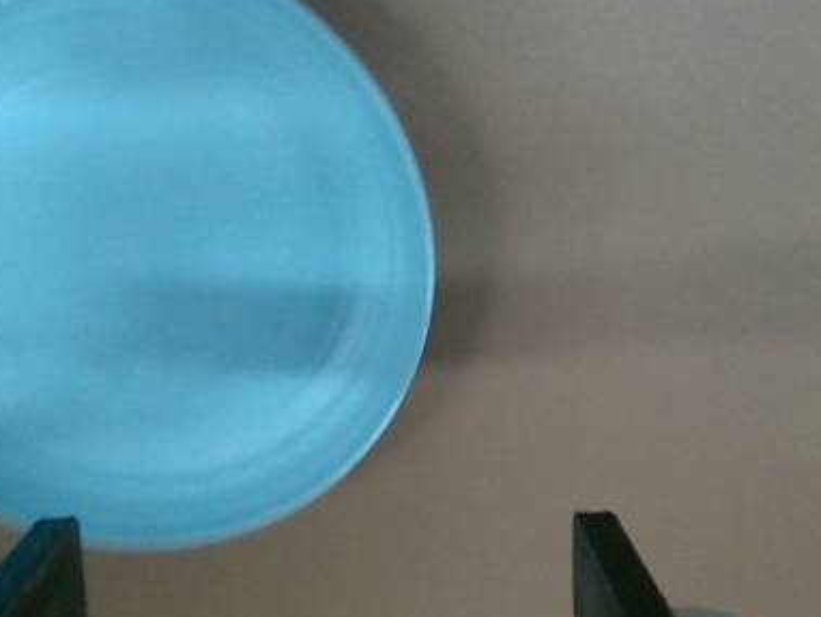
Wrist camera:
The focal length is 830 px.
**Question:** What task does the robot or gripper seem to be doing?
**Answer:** Possibly approaching a dish

**Question:** How far ahead, along the approach direction, is the blue plate at (99,231) from the gripper fingers?
**Answer:** 11 cm.

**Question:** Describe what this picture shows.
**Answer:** A round blue plate, partly out of frame on the left, rests on a plain brownish-grey surface with soft shadows, and two dark gripper fingers show at the bottom edge.

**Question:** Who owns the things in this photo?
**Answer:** I can't tell from the photo who owns them.

**Question:** what's the side-to-side gap from the fingers to the blue plate at (99,231)
**Answer:** Left 8 cm.

